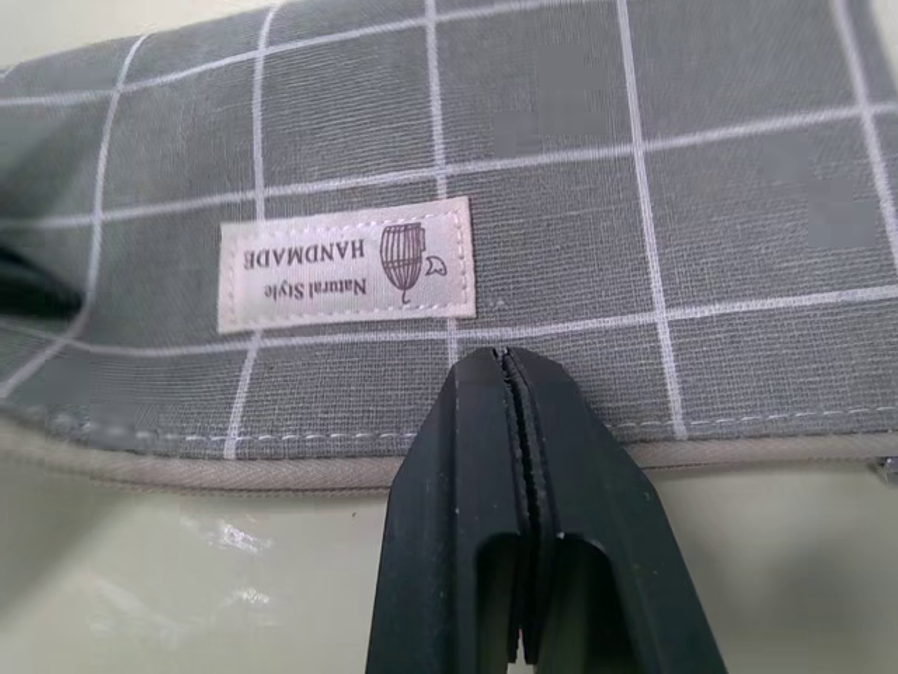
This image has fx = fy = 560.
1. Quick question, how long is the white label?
0.052 meters
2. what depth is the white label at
0.109 meters
